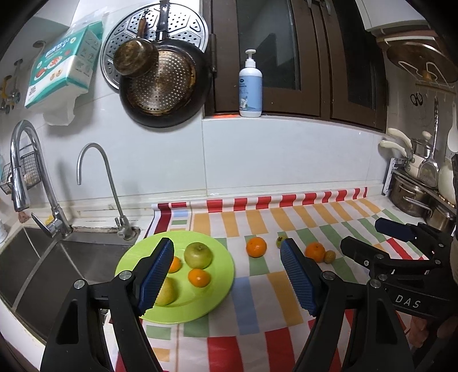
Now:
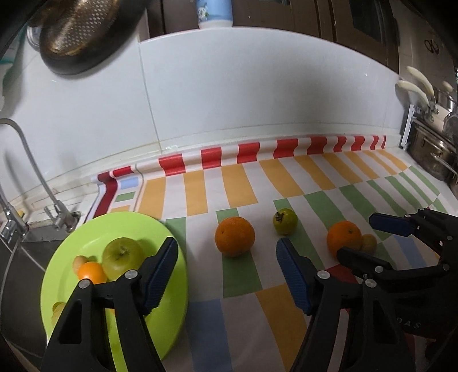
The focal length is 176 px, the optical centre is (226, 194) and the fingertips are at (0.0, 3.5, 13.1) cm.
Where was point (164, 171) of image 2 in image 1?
[207, 209]
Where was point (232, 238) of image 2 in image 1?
[256, 247]
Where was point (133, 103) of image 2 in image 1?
[193, 161]
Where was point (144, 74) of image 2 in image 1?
[204, 142]
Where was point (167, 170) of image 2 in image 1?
[209, 208]
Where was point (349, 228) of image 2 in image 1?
[316, 245]
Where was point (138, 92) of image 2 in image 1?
[198, 153]
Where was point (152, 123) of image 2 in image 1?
[204, 176]
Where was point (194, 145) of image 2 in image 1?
[230, 194]
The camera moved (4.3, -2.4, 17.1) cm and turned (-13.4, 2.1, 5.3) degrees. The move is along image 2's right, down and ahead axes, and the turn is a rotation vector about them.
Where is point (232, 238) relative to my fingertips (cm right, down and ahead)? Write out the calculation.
Match in image 1: (256, 247)
Lens distortion: too large to triangulate
Depth by eye ≈ 16.1 cm
Right of the camera = (x - centre x) · depth / focal length = (232 - 226) · 16.1 / 176 = 0.5 cm
Down from the camera = (y - centre y) · depth / focal length = (238 - 194) · 16.1 / 176 = 4.0 cm
Offset = (right, down, depth) - fingertips = (0.5, 4.0, 16.1) - (0.0, 3.5, 13.1) = (0.5, 0.5, 3.0) cm
Is that point where the fingertips would close? no
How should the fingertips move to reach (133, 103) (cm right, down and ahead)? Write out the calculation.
Match in image 1: (193, 161)
Lens distortion: too large to triangulate
Depth by eye ≈ 23.4 cm
Right of the camera ≈ -15.4 cm
Down from the camera ≈ -15.0 cm
Offset = (right, down, depth) - fingertips = (-15.4, -15.0, 23.4) - (0.0, 3.5, 13.1) = (-15.4, -18.5, 10.3) cm
Is that point where the fingertips would close? no
